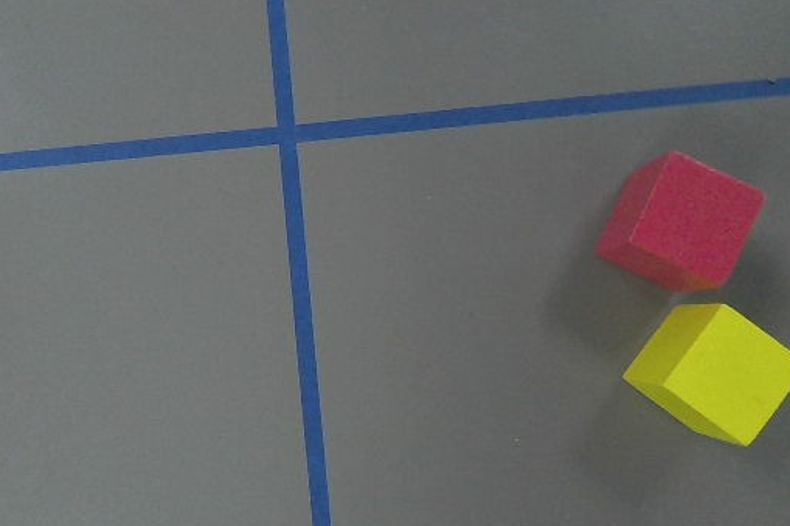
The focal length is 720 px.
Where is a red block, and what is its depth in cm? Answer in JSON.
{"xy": [683, 218], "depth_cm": 34.1}
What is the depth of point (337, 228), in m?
0.396
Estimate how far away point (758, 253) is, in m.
0.388
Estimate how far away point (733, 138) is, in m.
0.390
